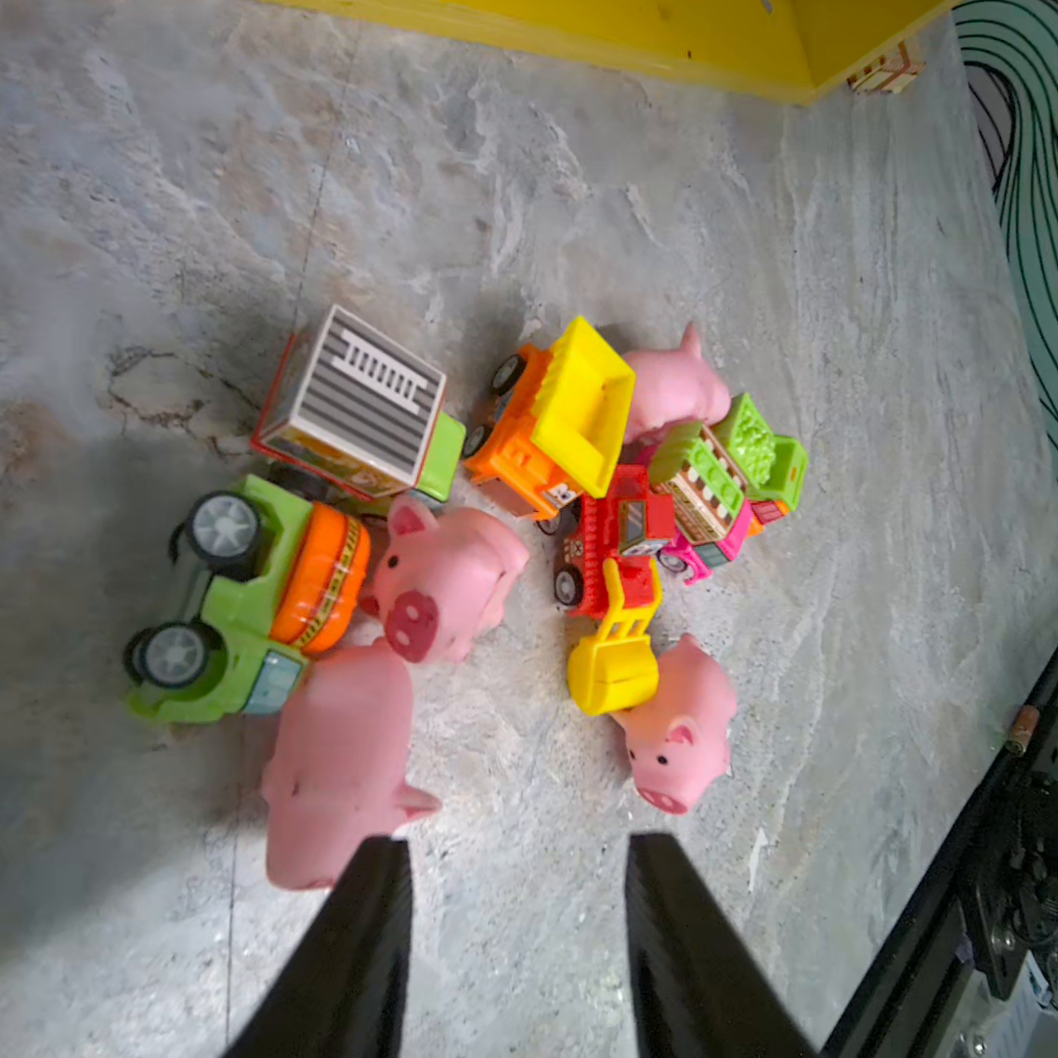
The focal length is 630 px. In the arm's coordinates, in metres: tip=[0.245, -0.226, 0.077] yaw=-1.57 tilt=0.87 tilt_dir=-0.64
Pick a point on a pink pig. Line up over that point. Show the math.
Pink pig: pixel (340, 796)
Spot straight below the gripper: (394, 804)
Error right in the image ~ -0.012 m
Error up in the image ~ 0.003 m
Image right, in the arm's axes = (cos(yaw), sin(yaw)) = (cos(-1.57), sin(-1.57)) = (0.001, -1.000)
Image up, in the arm's axes = (-sin(yaw), cos(yaw)) = (1.000, 0.001)
Move = error right * image right + error up * image up = -0.012 * (0.001, -1.000) + 0.003 * (1.000, 0.001) = (0.003, 0.012) m
New position = tip + move = (0.245, -0.226) + (0.003, 0.012) = (0.248, -0.214) m
Length of the move = sqrt(0.003**2 + 0.012**2) = 0.012 m
Lined up before the move (within 0.02 m)? 0.012 < 0.02, so yes
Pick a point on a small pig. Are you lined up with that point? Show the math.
Small pig: pixel (674, 730)
Spot straight below the gripper: (394, 804)
Error right in the image ~ 0.089 m
Error up in the image ~ 0.007 m
Image right, in the arm's axes = (cos(yaw), sin(yaw)) = (cos(-1.57), sin(-1.57)) = (0.001, -1.000)
Image up, in the arm's axes = (-sin(yaw), cos(yaw)) = (1.000, 0.001)
Move = error right * image right + error up * image up = 0.089 * (0.001, -1.000) + 0.007 * (1.000, 0.001) = (0.007, -0.089) m
New position = tip + move = (0.245, -0.226) + (0.007, -0.089) = (0.252, -0.315) m
Length of the move = sqrt(0.007**2 + (-0.089)**2) = 0.089 m
Lined up (within 0.02 m)? 0.089 >= 0.02, so no
